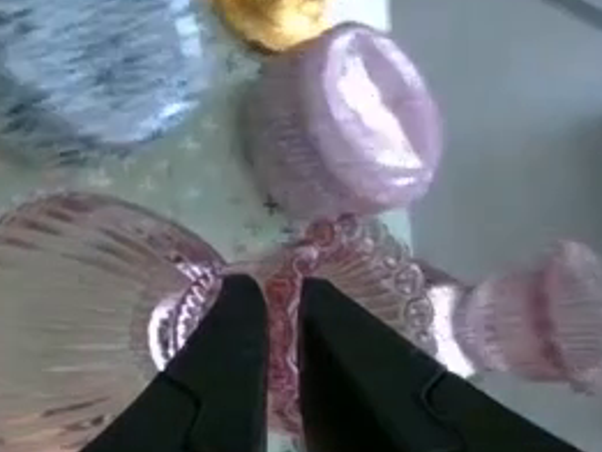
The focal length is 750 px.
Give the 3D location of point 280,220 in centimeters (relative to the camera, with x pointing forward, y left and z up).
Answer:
(25.7, 0.8, 0.2)

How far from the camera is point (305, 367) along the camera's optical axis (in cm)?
9.4

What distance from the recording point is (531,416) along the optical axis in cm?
200.3

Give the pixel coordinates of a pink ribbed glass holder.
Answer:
(65, 330)

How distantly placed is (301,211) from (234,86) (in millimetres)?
49

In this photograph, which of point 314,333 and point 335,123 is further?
point 335,123

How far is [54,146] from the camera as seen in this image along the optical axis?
0.589 ft

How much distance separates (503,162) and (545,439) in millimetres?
2203

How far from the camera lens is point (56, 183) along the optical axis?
20.3cm

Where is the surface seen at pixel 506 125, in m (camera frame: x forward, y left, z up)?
(2.245, -0.588, 0.293)

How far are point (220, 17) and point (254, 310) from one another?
0.18 m

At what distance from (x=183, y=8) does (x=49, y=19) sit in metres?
0.04

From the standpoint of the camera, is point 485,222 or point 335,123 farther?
point 485,222

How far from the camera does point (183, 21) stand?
0.644 feet

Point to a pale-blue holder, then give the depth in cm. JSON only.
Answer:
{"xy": [74, 35], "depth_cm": 17.2}

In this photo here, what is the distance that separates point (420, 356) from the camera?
82 mm

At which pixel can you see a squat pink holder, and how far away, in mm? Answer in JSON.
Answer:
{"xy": [347, 121], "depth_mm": 228}

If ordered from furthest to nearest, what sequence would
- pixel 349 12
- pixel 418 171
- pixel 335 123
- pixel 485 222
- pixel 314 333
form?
1. pixel 485 222
2. pixel 349 12
3. pixel 418 171
4. pixel 335 123
5. pixel 314 333

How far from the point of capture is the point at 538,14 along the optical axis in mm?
2539

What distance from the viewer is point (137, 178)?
22.2 cm
